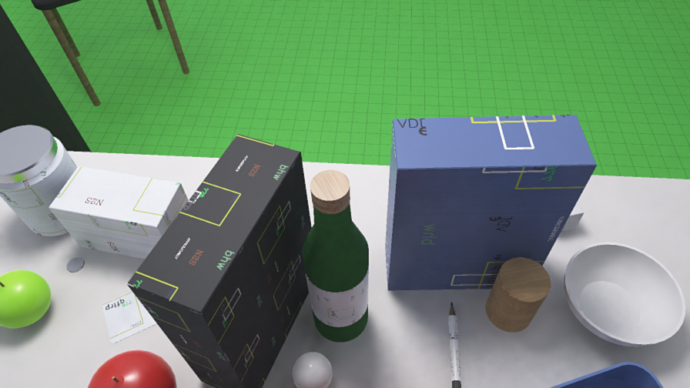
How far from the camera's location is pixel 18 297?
534 millimetres

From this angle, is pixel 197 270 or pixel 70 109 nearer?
pixel 197 270

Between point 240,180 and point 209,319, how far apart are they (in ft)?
0.376

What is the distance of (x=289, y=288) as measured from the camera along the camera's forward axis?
1.675 ft

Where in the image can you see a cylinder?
(517, 294)

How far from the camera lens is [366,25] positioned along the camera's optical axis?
7.749 feet

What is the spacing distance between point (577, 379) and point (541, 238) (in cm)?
13.4

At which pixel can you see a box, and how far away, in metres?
[232,265], 0.371 metres

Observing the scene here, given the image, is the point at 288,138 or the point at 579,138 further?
the point at 288,138

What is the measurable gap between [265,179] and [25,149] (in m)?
0.336

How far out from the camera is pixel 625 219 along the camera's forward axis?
2.079ft

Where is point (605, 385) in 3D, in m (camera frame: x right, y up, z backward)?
(0.260, -0.191, -0.509)

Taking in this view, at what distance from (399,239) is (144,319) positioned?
0.302 m

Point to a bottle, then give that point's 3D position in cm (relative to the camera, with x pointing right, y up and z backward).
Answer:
(336, 261), at (-0.7, -5.7, -42.8)

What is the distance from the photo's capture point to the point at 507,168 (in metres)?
0.416

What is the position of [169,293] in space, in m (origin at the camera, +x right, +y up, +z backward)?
(-0.122, -0.069, -0.354)

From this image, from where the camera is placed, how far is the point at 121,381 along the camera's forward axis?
0.454 meters

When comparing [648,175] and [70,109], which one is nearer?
[648,175]

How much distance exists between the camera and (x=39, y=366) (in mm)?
541

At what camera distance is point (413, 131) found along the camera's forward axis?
0.442 metres
